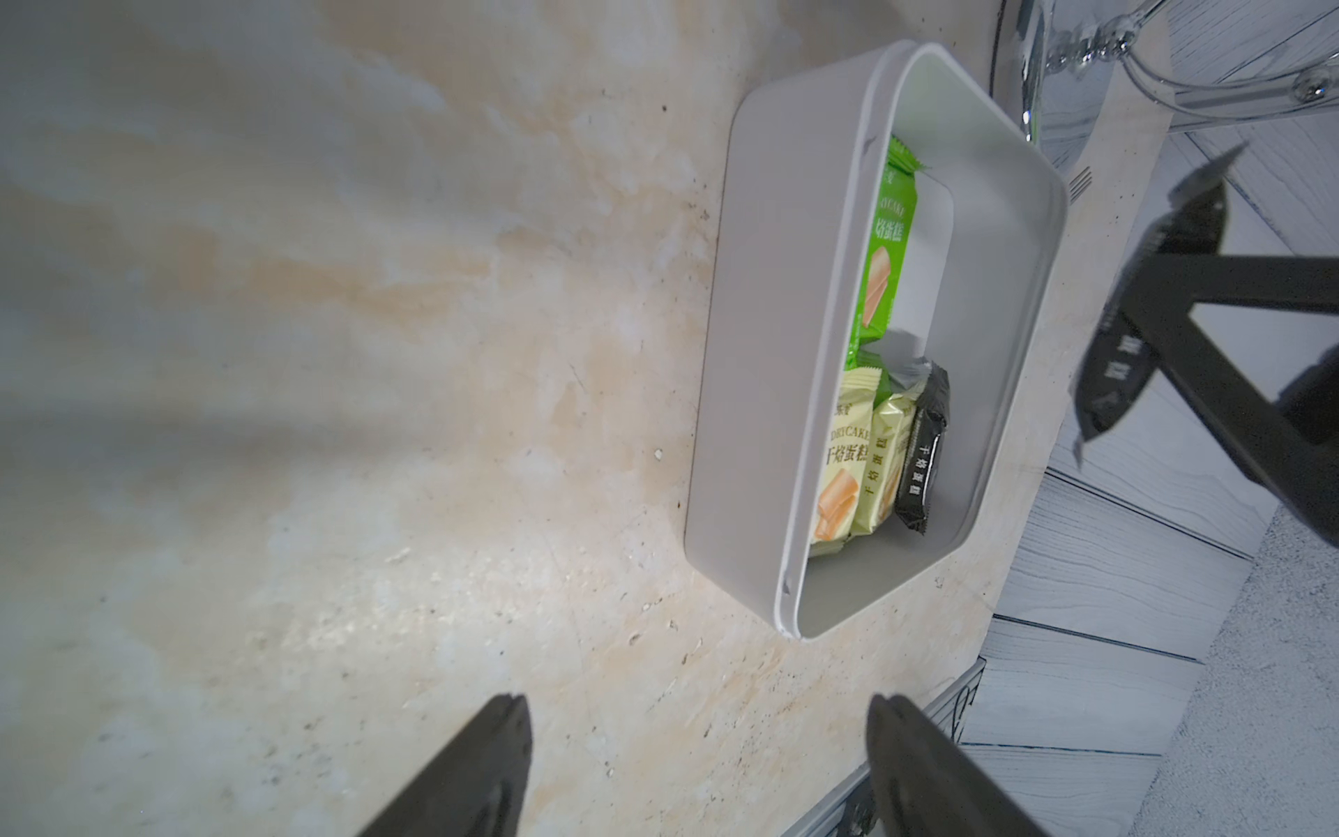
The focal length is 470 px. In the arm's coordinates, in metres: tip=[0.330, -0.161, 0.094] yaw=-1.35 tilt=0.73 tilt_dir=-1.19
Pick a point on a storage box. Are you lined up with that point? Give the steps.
Storage box: at (816, 123)
Spot straight below the gripper: (517, 534)
Offset right in the picture ≈ 0.085 m
Offset up in the picture ≈ 0.111 m
Picture right, in the arm's axes = (cos(yaw), sin(yaw)) = (cos(-1.35), sin(-1.35)) = (0.219, -0.976)
Picture up, in the arm's axes = (-sin(yaw), cos(yaw)) = (0.976, 0.219)
Move = offset right × picture right + offset up × picture up = 0.085 × (0.219, -0.976) + 0.111 × (0.976, 0.219) = (0.127, -0.059) m
Target = tip + move = (0.330, -0.161) + (0.127, -0.059) = (0.457, -0.220) m
Distance to move = √(0.127² + (-0.059)²) = 0.140 m
Lined up (within 0.02 m)? 0.140 ≥ 0.02, so no
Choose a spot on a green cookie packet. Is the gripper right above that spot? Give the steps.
Green cookie packet: at (895, 207)
Spot straight below the gripper: (517, 534)
Offset right in the picture ≈ 0.161 m
Offset up in the picture ≈ 0.095 m
Picture right, in the arm's axes = (cos(yaw), sin(yaw)) = (cos(-1.35), sin(-1.35)) = (0.219, -0.976)
Picture up, in the arm's axes = (-sin(yaw), cos(yaw)) = (0.976, 0.219)
Move = offset right × picture right + offset up × picture up = 0.161 × (0.219, -0.976) + 0.095 × (0.976, 0.219) = (0.128, -0.136) m
Target = tip + move = (0.330, -0.161) + (0.128, -0.136) = (0.458, -0.297) m
Distance to move = √(0.128² + (-0.136)²) = 0.187 m
Lined up (within 0.02 m)? 0.187 ≥ 0.02, so no
